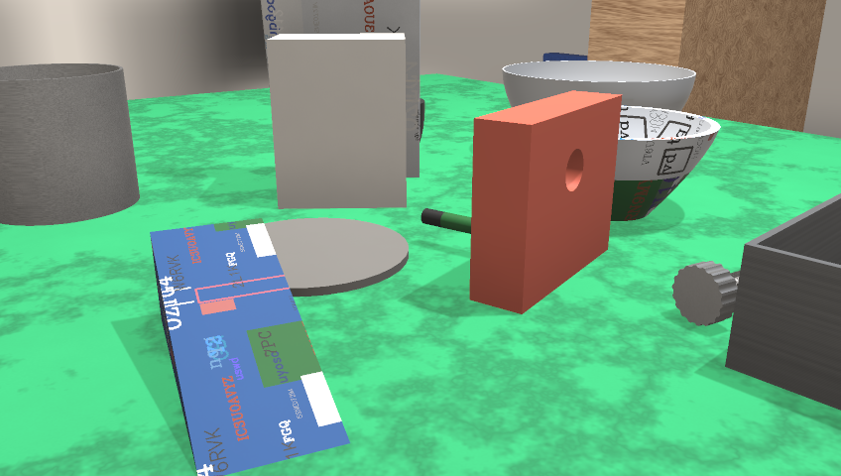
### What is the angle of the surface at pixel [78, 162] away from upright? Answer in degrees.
0

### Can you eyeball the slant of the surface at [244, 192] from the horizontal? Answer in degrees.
0

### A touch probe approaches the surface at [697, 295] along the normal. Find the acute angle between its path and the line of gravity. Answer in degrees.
90

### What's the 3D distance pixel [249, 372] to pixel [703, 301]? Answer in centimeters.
17

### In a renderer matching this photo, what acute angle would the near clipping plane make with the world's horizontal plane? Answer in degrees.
71

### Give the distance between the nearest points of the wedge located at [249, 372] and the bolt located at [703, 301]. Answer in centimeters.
15

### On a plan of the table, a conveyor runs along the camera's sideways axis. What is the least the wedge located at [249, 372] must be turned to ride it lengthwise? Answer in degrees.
66

